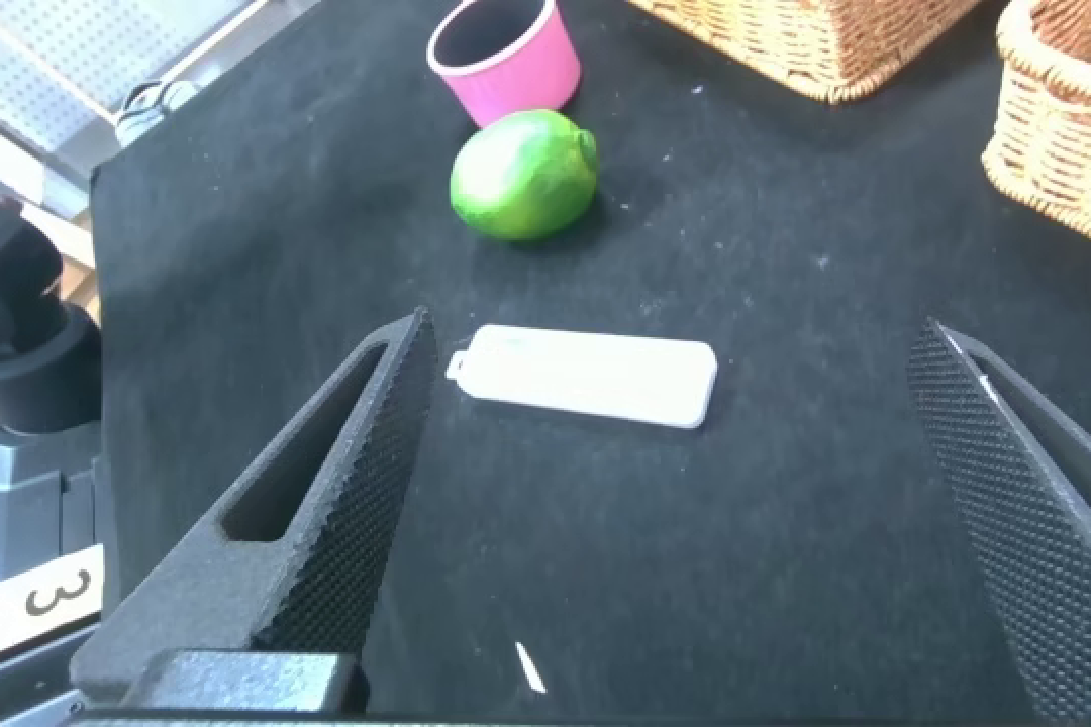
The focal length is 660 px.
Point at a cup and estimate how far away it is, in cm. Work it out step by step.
Pixel: (532, 79)
Opposite edges: (437, 72), (570, 41)
Apparent size = sqrt((570 - 437)^2 + (72 - 41)^2) = 137 px
Actual size ≈ 8.5 cm
Distance = focal length * actual size / apparent size = 660 * 8.5 / 137 = 40.9 cm
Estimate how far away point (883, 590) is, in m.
0.22
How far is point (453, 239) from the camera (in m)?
0.40
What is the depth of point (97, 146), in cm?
233.1
